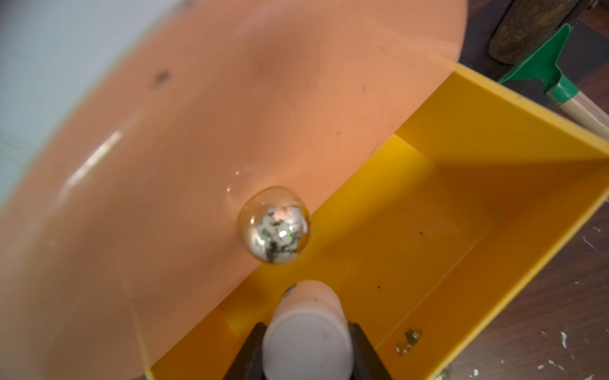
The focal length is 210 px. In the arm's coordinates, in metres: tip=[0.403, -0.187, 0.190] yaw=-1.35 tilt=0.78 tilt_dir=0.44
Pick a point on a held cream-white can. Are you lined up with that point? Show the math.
Held cream-white can: pixel (304, 305)
Where the gripper would land if it went straight down: (305, 328)
Gap right in the image ≈ 0.006 m
Gap up in the image ≈ 0.011 m
Image right, in the arm's axes = (cos(yaw), sin(yaw)) = (cos(-1.35), sin(-1.35)) = (0.219, -0.976)
Image up, in the arm's axes = (-sin(yaw), cos(yaw)) = (0.976, 0.219)
Move = gap right × image right + gap up × image up = 0.006 × (0.219, -0.976) + 0.011 × (0.976, 0.219) = (0.012, -0.003) m
New position = tip + move = (0.403, -0.187) + (0.012, -0.003) = (0.415, -0.190) m
Distance to move = √(0.012² + (-0.003)²) = 0.012 m
Lined up (within 0.02 m)? 0.012 < 0.02, so yes
